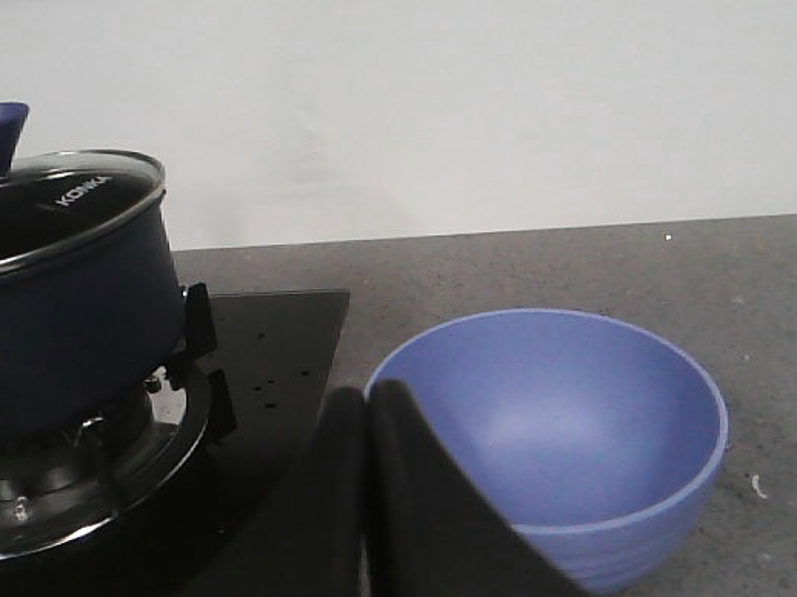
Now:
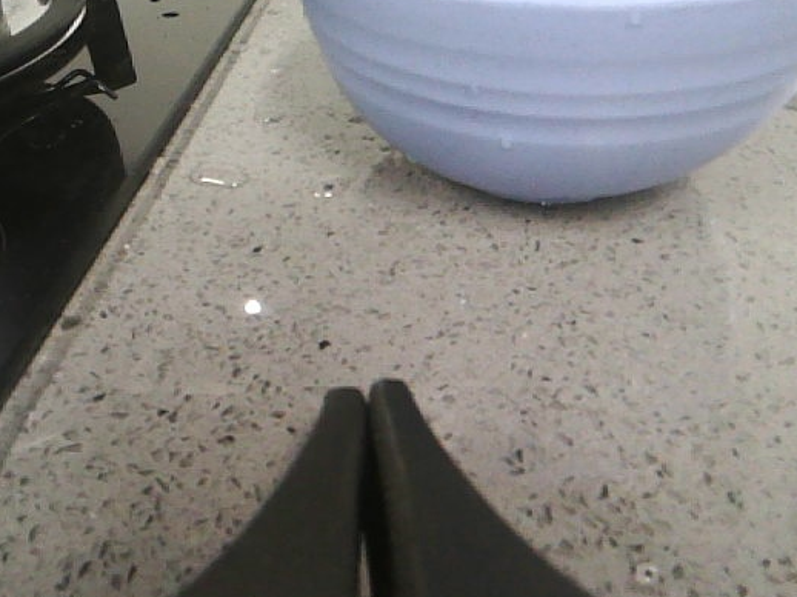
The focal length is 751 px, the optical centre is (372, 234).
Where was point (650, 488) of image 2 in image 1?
out of view
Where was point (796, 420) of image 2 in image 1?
out of view
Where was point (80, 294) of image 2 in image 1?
out of view
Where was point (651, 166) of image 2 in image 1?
[601, 592]
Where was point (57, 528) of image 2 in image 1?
out of view
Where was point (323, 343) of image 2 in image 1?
out of view
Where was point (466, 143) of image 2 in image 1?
hidden
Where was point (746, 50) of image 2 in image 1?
[637, 542]
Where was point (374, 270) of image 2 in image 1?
out of view
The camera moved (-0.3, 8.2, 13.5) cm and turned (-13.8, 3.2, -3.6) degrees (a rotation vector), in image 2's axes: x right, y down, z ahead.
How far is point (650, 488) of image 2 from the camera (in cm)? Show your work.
Same point in image 1: out of view, so can't triangulate
Depth by eye ≈ 14.4 cm
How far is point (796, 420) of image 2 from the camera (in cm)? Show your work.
Same point in image 1: out of view, so can't triangulate
Depth by eye ≈ 15.6 cm
